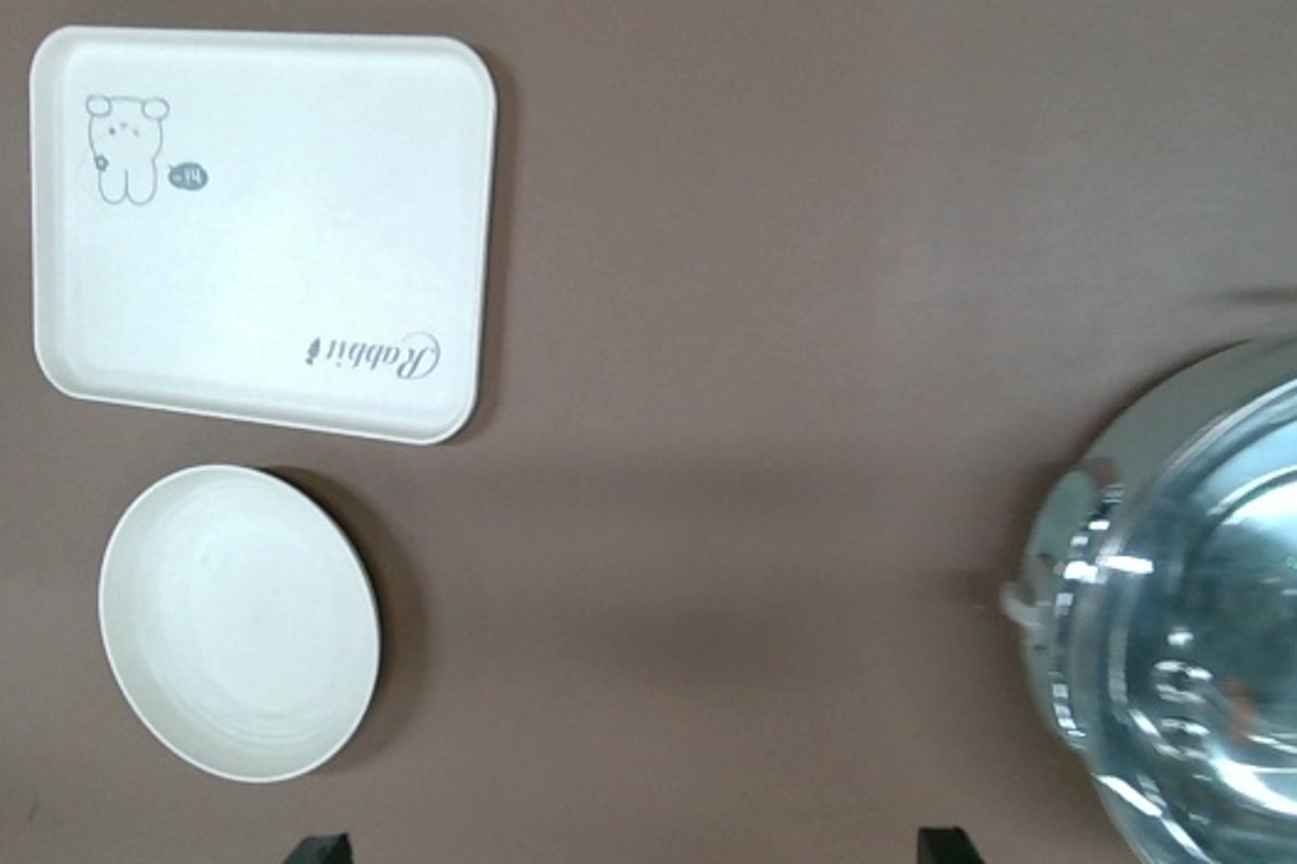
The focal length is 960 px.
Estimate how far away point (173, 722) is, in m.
0.61
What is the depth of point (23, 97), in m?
0.59
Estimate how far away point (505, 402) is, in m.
0.54
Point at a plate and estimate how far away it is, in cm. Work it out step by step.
Location: (237, 609)
Edge pixels: (126, 510), (351, 735)
Size in pixels = √((351 − 126)² + (735 − 510)²) = 318 px
Real size ≈ 19.7 cm
Depth = focal length × real size / size in pixels = 960 × 19.7 / 318 = 59.5 cm
